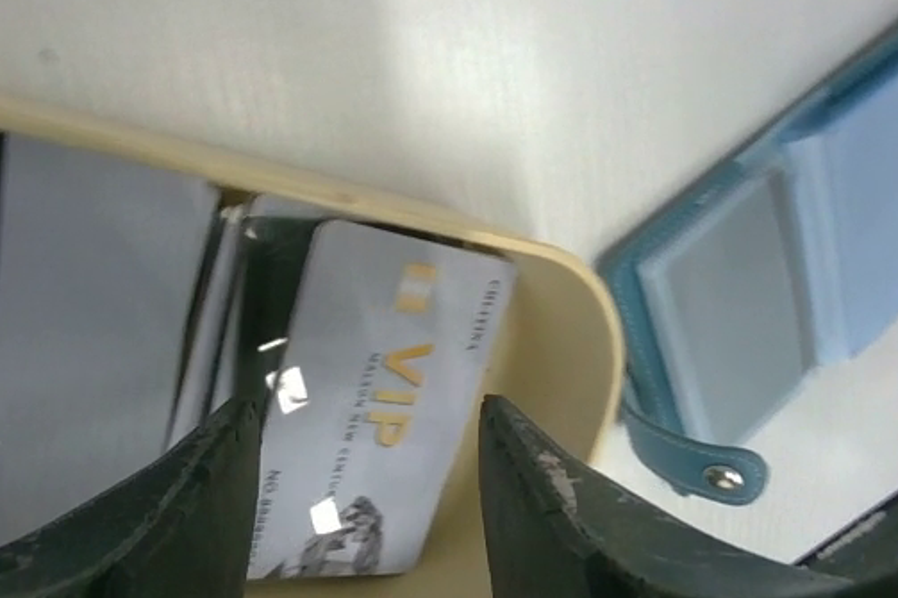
- Can you tell how far the card holder is from the camera, in millimetres?
- Approximately 250 millimeters.
- Estimate the actual length of the pale VIP credit card at (377, 375). [millimetres]
- Approximately 84 millimeters.
